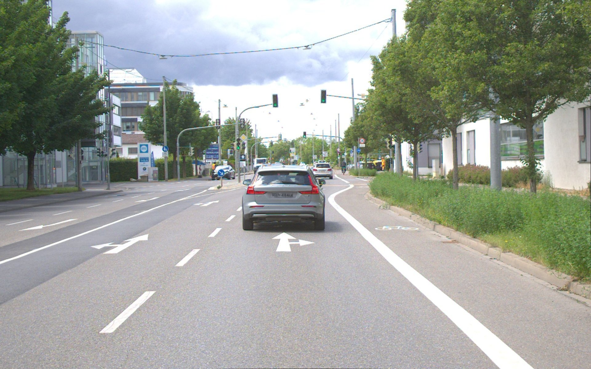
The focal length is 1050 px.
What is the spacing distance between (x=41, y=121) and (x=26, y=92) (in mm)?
7033

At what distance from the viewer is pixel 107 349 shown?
8508 mm

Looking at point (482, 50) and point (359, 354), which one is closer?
point (359, 354)

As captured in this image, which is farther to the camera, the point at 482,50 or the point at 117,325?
the point at 482,50

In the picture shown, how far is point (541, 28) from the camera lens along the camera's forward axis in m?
22.7

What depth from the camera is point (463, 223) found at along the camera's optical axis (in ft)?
71.1

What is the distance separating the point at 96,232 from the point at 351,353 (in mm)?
15294

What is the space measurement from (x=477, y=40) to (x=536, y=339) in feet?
45.4

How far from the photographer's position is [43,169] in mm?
65362

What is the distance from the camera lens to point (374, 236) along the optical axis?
2070 cm

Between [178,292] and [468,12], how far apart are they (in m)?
12.6

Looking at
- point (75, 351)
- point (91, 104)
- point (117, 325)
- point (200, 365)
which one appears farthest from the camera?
point (91, 104)

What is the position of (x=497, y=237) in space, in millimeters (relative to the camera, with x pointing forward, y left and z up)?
(18178, -3509, -970)

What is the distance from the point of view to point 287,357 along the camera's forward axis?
8.07m

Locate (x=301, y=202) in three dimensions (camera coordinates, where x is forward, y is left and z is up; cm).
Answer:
(2236, -17, -46)

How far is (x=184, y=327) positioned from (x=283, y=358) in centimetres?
184

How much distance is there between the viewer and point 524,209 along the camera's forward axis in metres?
19.4

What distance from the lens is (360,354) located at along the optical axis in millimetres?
8290

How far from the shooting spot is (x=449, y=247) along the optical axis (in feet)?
59.6

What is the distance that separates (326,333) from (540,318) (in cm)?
231

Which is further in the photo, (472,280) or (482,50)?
(482,50)

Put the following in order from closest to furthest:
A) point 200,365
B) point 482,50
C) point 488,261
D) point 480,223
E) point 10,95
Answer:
point 200,365 → point 488,261 → point 480,223 → point 482,50 → point 10,95

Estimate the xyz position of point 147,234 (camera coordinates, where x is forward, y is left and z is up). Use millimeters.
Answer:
(21339, 2958, -1085)
